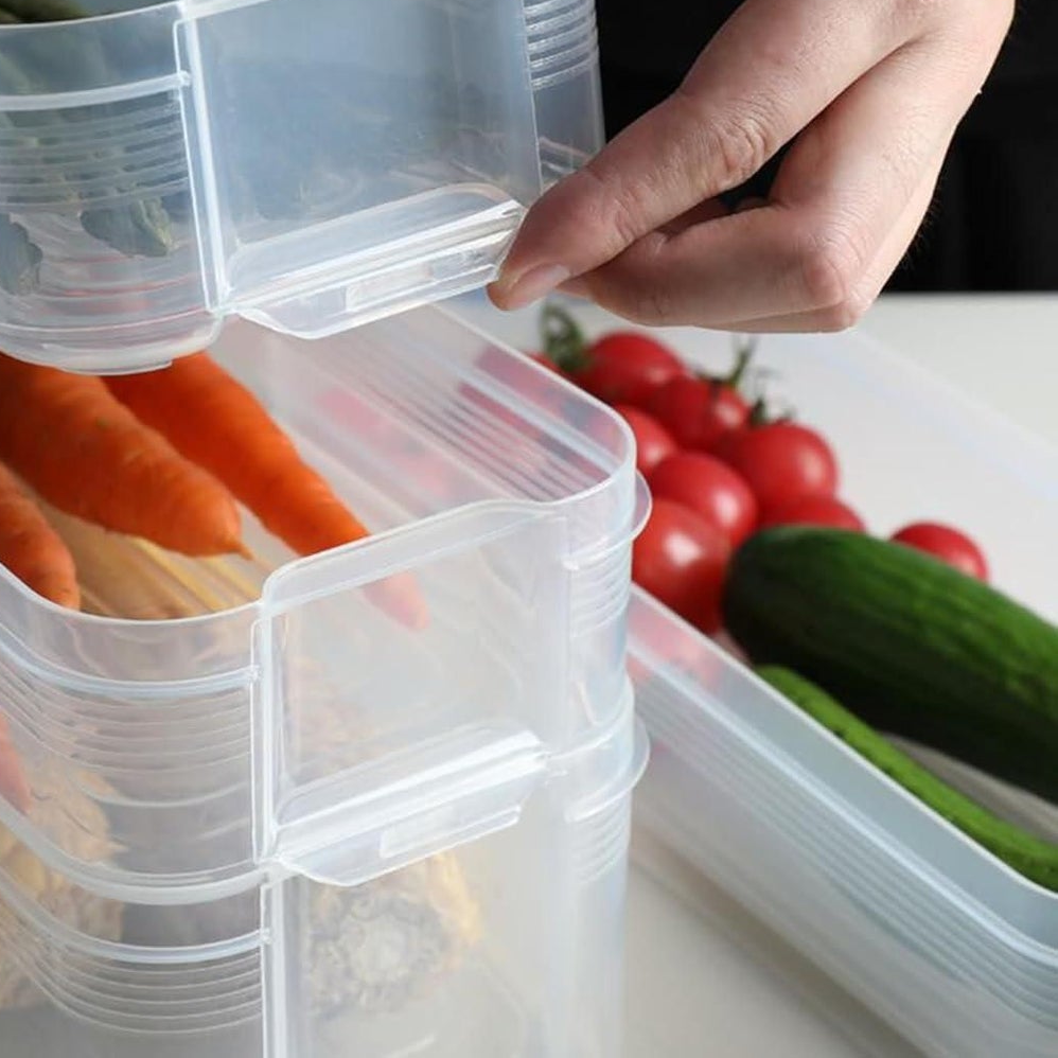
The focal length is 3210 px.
1. Estimate the cherry tomato located at column 683, row 563's real width, not how big it looks in the image. (Unit: millimetres) Digits only.
26
2. i need the depth for the red tomato cluster located at column 717, row 469
(Unit: millimetres) Digits only.
881
3. How far is the red tomato cluster located at column 717, row 469 away from the orange carrot located at column 252, row 462 (millimetres)? Digits only.
193
4. distance from the cherry tomato located at column 683, row 563 to the carrot bunch located at column 39, row 431 (millimetres)? Digits only.
190
